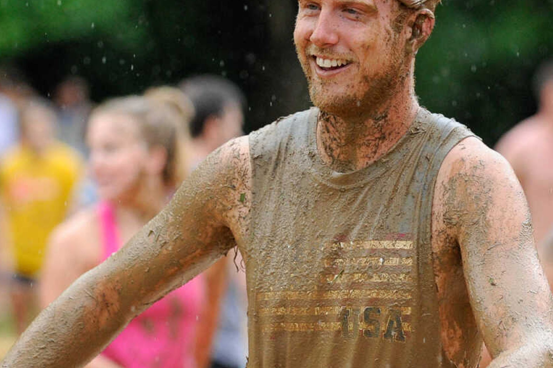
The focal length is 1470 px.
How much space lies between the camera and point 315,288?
2953mm

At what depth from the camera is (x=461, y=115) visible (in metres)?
20.9

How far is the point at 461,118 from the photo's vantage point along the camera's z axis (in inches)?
826

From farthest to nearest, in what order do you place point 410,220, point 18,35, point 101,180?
point 18,35 → point 101,180 → point 410,220

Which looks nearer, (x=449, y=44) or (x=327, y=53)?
(x=327, y=53)

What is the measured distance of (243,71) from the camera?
18219 mm

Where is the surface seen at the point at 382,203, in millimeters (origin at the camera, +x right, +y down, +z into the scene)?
(212, 39, 2950)

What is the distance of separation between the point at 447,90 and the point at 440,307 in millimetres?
15169

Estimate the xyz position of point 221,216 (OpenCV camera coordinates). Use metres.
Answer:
(-0.12, 0.07, 3.15)

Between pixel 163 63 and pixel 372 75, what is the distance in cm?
1582

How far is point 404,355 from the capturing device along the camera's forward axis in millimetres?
2875

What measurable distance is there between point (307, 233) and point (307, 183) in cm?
12

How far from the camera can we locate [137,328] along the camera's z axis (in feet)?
16.3

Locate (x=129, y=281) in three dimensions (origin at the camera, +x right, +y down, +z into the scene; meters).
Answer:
(-0.32, 0.21, 3.20)

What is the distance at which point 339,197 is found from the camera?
9.85 ft

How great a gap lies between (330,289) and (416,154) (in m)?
0.33

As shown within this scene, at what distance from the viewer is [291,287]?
2983 millimetres

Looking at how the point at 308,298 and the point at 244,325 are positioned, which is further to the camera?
the point at 244,325

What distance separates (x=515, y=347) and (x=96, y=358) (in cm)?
216

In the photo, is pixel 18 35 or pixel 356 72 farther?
pixel 18 35

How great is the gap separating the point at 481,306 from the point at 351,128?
0.51 meters

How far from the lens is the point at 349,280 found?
292 centimetres

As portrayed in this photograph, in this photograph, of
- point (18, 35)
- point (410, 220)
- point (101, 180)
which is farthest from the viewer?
point (18, 35)
